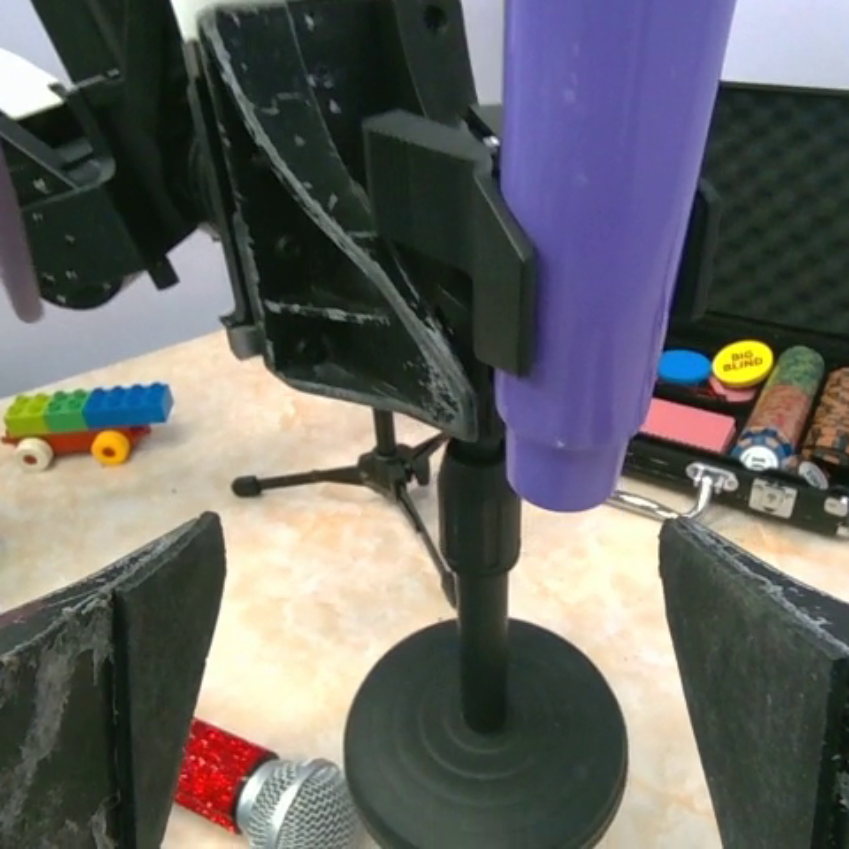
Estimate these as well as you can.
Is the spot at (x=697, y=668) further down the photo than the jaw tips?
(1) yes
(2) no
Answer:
(1) yes
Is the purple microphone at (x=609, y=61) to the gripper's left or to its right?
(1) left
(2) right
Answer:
(2) right
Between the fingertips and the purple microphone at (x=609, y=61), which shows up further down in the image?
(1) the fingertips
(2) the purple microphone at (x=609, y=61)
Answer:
(1) the fingertips
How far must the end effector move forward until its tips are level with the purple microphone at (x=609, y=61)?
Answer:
2.3 cm
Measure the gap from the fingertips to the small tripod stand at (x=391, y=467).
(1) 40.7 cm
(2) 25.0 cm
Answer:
(1) 40.7 cm
